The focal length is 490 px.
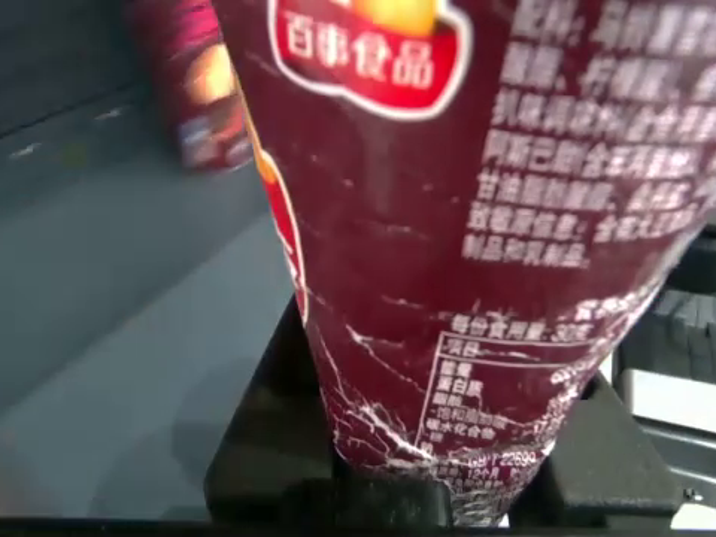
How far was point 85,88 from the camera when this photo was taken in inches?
15.44

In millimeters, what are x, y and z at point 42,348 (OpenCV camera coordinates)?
(-182, 46, 285)

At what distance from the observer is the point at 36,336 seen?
29.1 centimetres

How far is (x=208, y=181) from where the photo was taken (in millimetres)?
422

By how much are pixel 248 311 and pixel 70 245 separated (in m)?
0.143

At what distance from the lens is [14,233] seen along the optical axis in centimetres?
35.2

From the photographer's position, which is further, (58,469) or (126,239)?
(126,239)

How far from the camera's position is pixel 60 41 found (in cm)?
36.3

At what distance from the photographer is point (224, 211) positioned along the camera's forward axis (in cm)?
39.5

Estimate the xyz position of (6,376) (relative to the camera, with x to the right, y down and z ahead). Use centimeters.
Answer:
(-19.2, 5.9, 27.0)

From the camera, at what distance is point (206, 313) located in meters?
0.314

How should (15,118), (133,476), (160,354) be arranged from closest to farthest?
(133,476), (160,354), (15,118)

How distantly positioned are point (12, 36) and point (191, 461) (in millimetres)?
309

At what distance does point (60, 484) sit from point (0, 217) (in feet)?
0.745

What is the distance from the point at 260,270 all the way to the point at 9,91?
0.707 ft

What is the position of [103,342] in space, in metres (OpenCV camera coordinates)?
(-0.151, 0.044, 0.293)

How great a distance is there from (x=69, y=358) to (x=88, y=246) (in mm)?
100

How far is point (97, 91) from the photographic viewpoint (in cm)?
40.1

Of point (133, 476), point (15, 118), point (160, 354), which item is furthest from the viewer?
point (15, 118)

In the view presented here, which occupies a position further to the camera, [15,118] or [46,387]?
[15,118]

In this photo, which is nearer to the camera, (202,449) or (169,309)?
(202,449)

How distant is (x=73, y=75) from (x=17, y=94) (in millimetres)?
45

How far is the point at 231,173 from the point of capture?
432 millimetres
